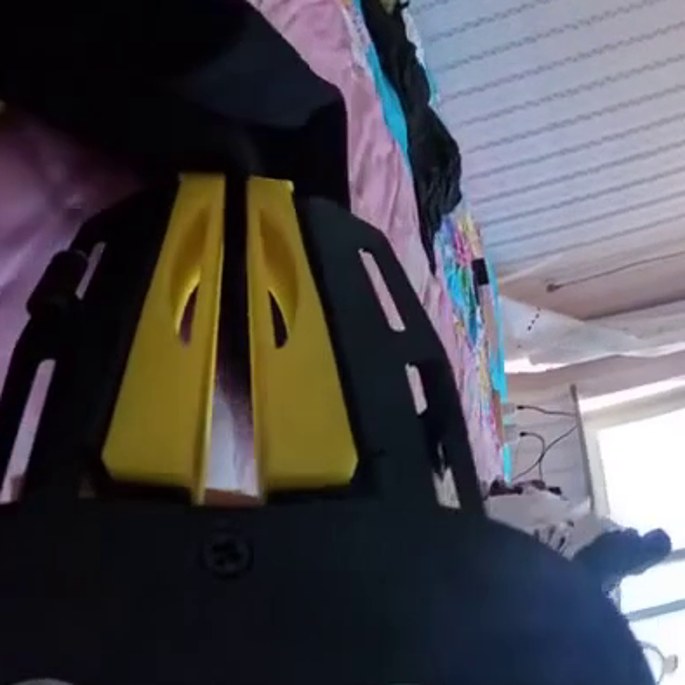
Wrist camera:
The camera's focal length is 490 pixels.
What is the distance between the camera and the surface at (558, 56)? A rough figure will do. approx. 2.0 metres
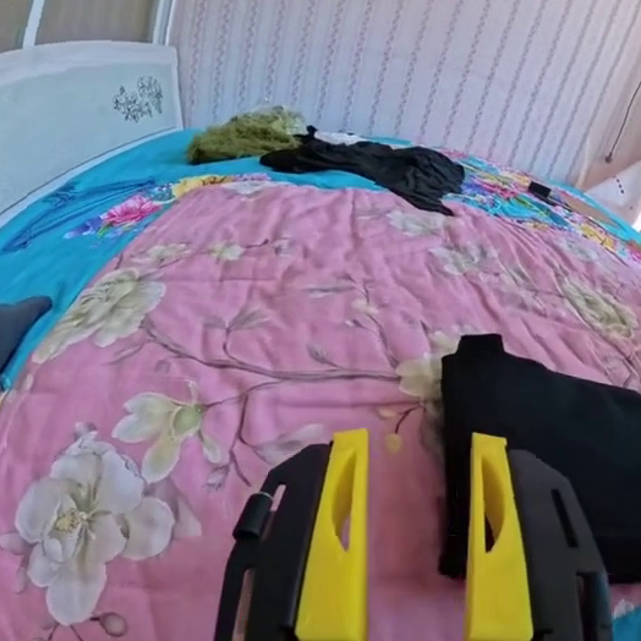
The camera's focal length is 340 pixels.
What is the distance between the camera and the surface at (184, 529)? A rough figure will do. approx. 0.2 metres
